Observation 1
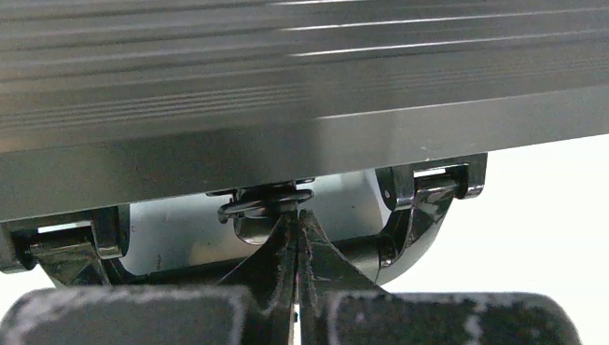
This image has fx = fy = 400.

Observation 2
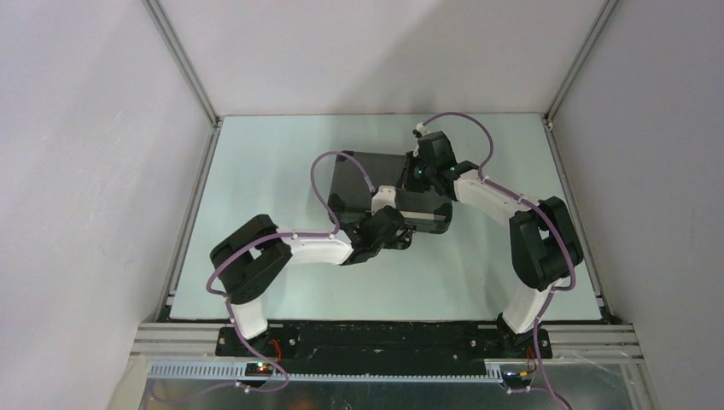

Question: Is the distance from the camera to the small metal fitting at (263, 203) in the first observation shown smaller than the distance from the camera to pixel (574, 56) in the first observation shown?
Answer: No.

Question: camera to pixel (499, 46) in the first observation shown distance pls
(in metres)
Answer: Looking through the camera, pixel (499, 46) in the first observation shown is about 0.084 metres away.

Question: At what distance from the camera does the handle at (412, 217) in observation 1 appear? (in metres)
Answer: The range from the camera to the handle at (412, 217) in observation 1 is 0.148 metres.

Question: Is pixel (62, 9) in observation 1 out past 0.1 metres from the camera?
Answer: No.

